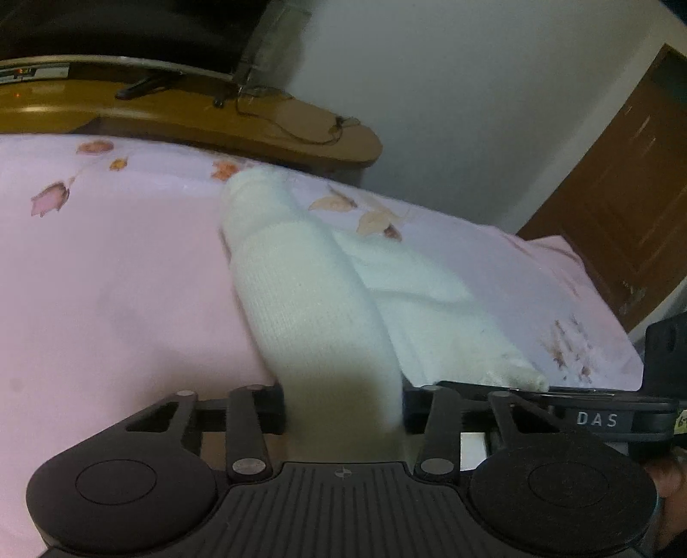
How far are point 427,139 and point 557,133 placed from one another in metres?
0.77

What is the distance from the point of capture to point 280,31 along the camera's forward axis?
573mm

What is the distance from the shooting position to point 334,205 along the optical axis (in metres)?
0.32

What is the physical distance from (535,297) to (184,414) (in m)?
0.53

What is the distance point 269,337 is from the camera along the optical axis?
13.6 cm

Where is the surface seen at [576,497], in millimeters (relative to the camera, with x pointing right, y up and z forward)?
(46, -40, 41)

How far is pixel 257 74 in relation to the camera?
0.68 meters

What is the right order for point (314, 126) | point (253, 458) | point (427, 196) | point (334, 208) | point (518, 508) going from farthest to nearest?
point (427, 196) > point (314, 126) > point (334, 208) > point (253, 458) > point (518, 508)

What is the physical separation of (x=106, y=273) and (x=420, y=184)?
1.29 metres

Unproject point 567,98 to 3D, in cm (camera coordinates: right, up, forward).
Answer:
(105.3, 92.1, 101.1)

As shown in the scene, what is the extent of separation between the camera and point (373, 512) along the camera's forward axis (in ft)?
0.16

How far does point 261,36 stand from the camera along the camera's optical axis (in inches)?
20.66

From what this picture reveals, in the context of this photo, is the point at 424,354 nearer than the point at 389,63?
Yes

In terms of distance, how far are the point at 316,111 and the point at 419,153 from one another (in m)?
0.48

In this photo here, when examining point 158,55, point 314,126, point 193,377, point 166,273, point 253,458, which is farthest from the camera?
point 314,126

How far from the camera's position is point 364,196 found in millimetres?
370

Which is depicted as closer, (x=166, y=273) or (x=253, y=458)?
(x=253, y=458)

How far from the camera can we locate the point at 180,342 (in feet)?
0.47

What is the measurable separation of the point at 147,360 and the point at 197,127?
0.49 metres

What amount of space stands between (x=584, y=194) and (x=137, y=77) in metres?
1.85

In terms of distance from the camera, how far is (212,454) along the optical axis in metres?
0.11

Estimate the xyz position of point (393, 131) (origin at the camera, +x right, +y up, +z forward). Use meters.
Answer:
(0.179, 0.583, 1.031)
